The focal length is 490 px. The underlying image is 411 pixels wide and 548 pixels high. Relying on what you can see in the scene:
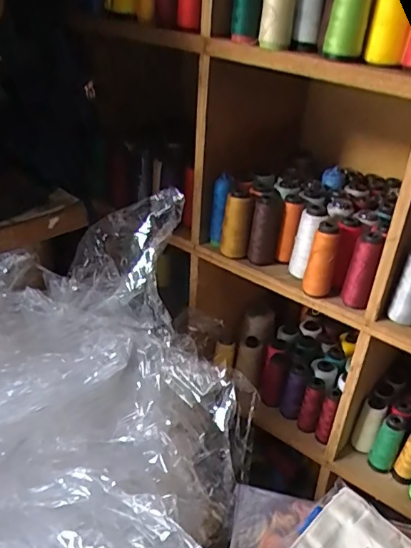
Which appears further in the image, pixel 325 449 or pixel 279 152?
pixel 279 152

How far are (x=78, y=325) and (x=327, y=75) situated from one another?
0.489 meters

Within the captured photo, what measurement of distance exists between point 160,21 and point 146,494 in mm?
688

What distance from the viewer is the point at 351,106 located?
910 millimetres

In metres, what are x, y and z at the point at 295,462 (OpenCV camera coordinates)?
(0.219, 0.458, 1.128)

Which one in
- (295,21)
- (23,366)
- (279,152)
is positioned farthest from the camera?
(279,152)

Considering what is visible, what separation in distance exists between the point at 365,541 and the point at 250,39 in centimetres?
63.8

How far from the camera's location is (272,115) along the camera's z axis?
834 mm

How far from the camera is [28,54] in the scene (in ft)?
2.484

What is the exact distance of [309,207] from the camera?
29.74 inches

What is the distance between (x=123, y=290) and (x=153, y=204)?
149 millimetres

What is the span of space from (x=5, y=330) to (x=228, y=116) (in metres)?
0.469

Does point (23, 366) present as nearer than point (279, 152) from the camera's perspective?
Yes

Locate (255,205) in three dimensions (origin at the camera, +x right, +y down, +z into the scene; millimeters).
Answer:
(82, -109, 789)

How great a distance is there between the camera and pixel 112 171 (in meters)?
1.004

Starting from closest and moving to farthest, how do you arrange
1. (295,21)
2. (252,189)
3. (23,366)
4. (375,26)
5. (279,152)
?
(375,26) → (295,21) → (23,366) → (252,189) → (279,152)

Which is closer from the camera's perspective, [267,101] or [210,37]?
[210,37]

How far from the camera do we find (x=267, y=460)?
1.124 m

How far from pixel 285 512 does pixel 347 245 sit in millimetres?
391

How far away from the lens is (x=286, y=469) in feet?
3.701

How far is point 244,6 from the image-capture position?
66.3cm

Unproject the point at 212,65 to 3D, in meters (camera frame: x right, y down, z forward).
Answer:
(0.012, -0.294, 0.725)

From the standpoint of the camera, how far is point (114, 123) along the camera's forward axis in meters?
0.946
